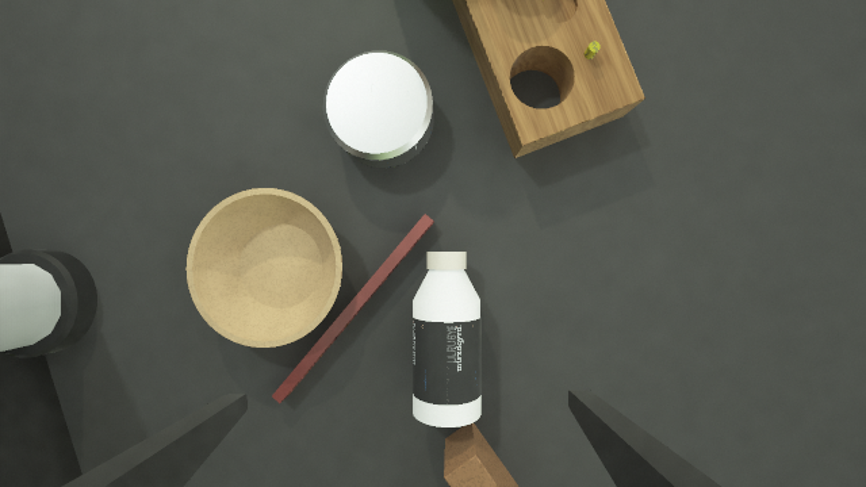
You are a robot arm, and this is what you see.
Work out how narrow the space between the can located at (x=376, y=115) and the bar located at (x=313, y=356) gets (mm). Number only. 46
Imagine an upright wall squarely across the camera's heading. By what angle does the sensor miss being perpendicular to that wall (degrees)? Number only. 3
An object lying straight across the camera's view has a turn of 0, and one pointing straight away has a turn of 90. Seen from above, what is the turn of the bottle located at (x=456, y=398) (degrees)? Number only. 90
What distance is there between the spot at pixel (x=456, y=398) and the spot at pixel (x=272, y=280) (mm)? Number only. 179
